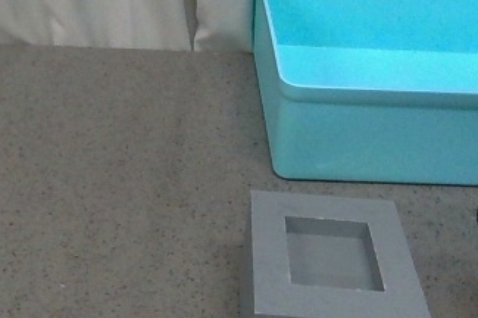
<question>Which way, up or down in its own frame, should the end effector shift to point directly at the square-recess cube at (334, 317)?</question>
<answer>Down</answer>
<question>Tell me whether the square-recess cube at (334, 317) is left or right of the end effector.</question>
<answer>Right</answer>
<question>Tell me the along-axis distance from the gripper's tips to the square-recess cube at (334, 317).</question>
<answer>Approx. 12.0 cm</answer>
